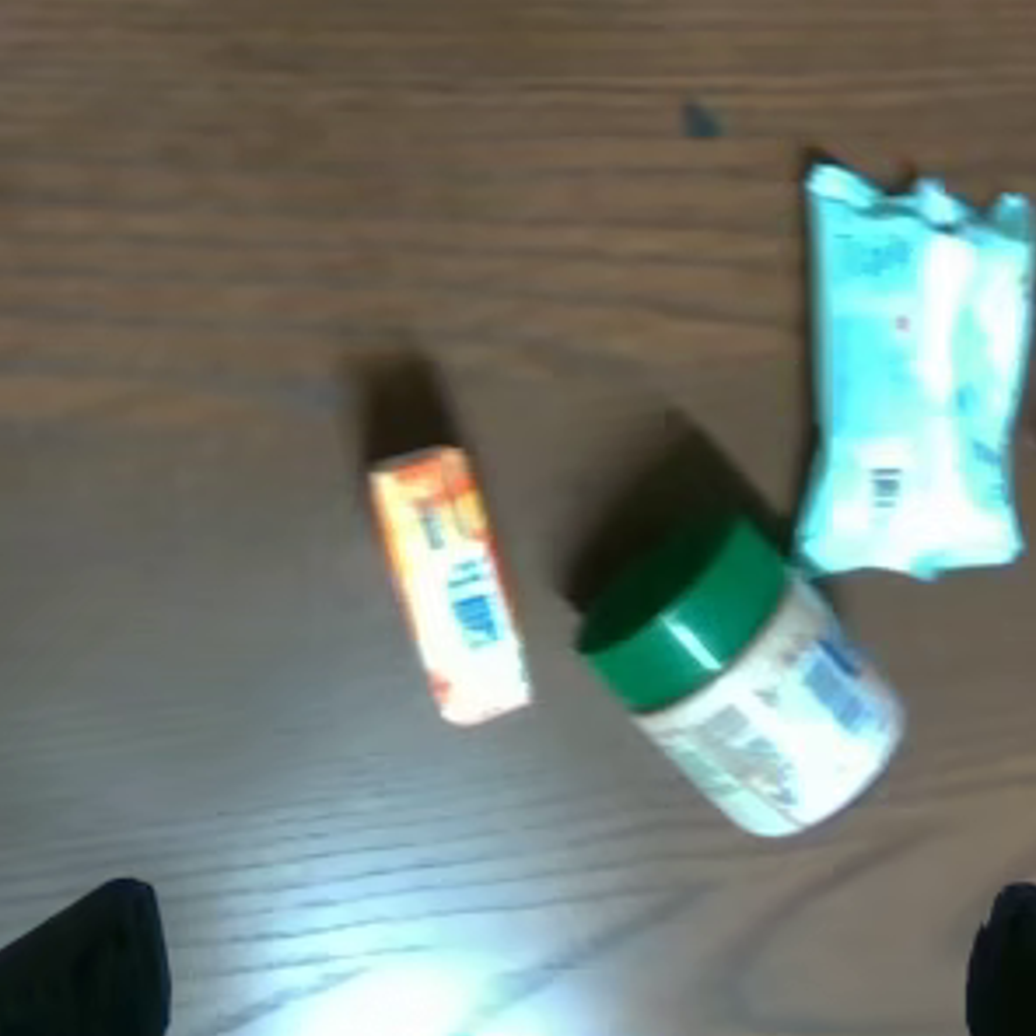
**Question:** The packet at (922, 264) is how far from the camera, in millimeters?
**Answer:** approx. 369 mm

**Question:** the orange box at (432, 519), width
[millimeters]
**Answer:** approx. 27 mm

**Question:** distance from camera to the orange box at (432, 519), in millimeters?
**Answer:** approx. 307 mm

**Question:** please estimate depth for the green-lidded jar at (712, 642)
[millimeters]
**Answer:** approx. 317 mm

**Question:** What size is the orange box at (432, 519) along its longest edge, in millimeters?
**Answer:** approx. 76 mm

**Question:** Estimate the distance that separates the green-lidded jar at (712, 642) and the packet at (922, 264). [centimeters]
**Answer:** approx. 15.0 cm

